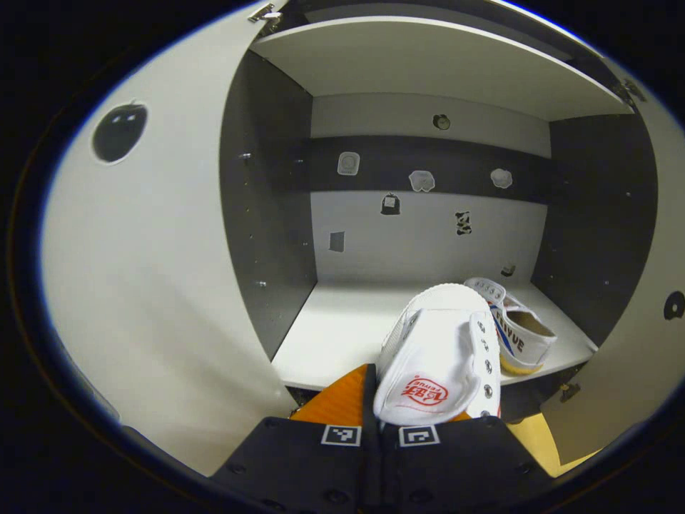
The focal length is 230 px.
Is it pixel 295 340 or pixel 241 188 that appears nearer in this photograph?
pixel 241 188

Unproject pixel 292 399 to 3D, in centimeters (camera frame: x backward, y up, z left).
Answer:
(-25.9, -22.5, 8.1)

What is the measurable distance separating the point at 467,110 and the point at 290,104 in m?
0.319

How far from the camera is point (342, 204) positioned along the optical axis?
426 millimetres

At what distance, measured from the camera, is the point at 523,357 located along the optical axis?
0.172 metres

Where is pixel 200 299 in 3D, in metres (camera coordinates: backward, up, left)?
(-0.136, -0.033, 0.101)

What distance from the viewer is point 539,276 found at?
0.357 metres

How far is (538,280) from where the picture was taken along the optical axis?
14.27 inches

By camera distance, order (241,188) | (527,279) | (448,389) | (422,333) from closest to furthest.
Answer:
(448,389)
(422,333)
(241,188)
(527,279)

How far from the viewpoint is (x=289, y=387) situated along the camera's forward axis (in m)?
0.257

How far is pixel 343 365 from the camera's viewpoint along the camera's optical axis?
0.836 feet

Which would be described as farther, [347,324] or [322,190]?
[322,190]

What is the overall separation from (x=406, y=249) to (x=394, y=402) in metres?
0.378

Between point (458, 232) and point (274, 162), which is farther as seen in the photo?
point (458, 232)

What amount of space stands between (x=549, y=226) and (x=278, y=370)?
56.5cm

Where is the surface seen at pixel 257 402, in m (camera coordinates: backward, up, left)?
(-0.179, -0.167, 0.097)

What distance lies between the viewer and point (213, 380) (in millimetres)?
130

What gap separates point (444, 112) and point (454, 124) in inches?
1.33

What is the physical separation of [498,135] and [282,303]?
0.509 metres

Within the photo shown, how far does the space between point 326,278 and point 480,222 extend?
0.349 m

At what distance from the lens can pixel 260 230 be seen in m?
0.251

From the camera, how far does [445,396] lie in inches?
3.20

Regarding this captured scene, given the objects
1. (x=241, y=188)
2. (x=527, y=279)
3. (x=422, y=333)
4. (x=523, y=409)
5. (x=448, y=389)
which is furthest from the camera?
(x=527, y=279)
